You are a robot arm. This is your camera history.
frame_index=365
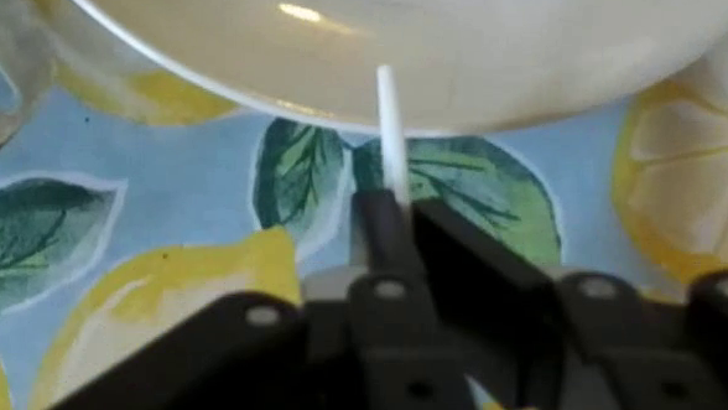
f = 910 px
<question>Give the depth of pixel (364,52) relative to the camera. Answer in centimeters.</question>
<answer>21</answer>
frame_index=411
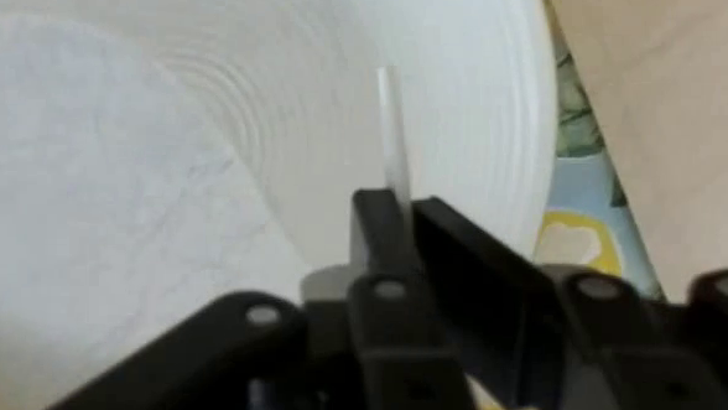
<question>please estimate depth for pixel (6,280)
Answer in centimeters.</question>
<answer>24</answer>
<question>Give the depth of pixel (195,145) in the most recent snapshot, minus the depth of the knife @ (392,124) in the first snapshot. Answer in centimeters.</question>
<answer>7</answer>
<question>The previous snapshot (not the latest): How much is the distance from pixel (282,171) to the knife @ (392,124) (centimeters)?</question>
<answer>5</answer>
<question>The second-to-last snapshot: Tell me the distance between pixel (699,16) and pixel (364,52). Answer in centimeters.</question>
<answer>7</answer>
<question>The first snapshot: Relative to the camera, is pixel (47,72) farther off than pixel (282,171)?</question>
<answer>No.</answer>
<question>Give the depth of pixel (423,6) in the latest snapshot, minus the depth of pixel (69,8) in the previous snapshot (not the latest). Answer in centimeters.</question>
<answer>5</answer>
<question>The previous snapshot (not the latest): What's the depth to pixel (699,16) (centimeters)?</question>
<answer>21</answer>
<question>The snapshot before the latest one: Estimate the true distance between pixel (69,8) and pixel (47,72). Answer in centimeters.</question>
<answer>3</answer>
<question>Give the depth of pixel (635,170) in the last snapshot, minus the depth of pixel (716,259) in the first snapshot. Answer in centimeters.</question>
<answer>110</answer>
